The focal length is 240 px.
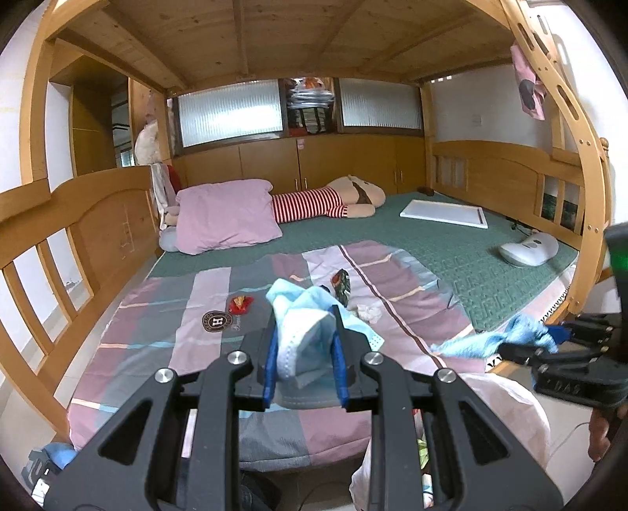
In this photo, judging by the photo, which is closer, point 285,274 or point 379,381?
point 379,381

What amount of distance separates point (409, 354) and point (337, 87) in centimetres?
171.5

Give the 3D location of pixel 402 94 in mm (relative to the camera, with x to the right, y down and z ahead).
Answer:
(781, -1265, 1506)

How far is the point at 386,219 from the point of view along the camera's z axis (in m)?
1.189

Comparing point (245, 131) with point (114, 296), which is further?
point (245, 131)

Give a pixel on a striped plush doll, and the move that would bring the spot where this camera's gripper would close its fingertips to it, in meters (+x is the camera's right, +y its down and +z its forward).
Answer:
(333, 200), offset (0.164, -0.322, 1.178)

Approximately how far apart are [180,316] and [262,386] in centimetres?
64.1

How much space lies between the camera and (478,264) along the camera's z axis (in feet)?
2.228

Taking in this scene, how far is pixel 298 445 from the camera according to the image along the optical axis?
283 millimetres

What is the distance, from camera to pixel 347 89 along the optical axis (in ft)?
4.732

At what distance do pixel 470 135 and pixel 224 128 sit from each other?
5.579ft

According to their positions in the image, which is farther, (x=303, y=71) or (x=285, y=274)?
(x=303, y=71)

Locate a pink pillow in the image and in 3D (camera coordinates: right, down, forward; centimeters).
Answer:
(224, 220), at (-36.7, -14.9, 106.0)

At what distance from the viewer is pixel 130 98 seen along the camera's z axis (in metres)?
1.100

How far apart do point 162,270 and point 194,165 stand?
2.780ft

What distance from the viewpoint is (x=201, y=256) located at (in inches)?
38.37

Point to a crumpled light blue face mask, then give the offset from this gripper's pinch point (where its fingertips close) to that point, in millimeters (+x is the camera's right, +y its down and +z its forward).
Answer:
(304, 333), offset (0, -3, -39)

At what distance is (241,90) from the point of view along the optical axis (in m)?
1.349

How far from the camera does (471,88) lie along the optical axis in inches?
41.04

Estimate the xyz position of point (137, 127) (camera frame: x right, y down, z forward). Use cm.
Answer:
(-120.1, -90.4, 125.2)
